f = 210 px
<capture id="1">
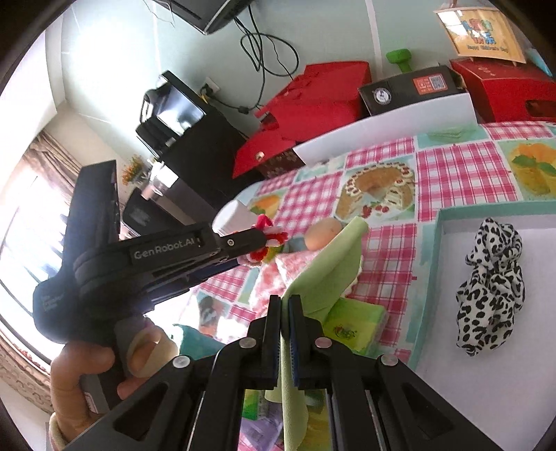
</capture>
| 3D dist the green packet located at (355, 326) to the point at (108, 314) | 0.16 metres |
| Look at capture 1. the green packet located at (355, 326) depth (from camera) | 0.15 metres |
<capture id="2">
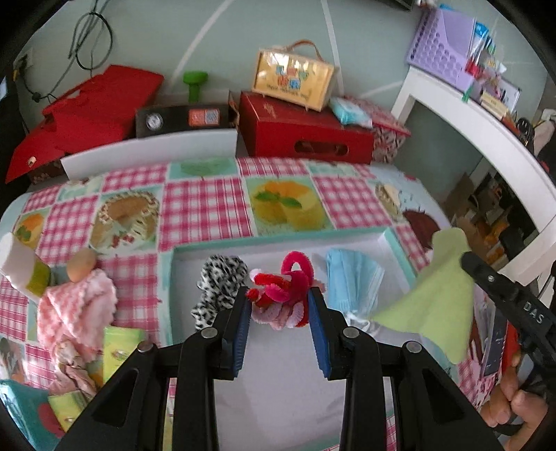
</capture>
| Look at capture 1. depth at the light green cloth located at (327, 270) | 0.13 metres |
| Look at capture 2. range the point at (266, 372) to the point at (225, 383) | 0.04 metres |
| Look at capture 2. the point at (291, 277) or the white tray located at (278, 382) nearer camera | The point at (291, 277) |
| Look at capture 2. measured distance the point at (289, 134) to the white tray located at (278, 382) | 0.45 metres |
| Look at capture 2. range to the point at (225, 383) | 0.16 metres |
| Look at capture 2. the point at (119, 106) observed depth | 0.28 metres |
